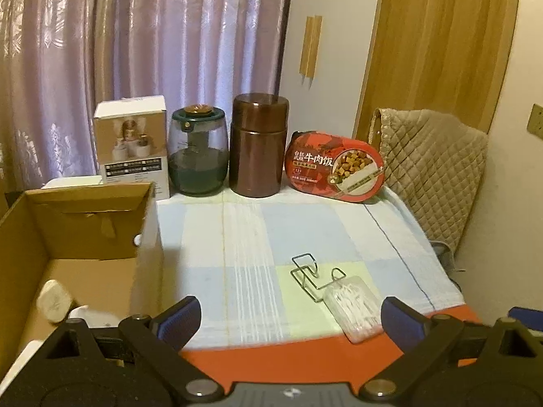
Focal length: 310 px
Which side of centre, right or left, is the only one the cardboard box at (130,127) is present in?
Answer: Left.
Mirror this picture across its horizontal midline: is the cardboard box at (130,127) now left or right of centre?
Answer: Left.
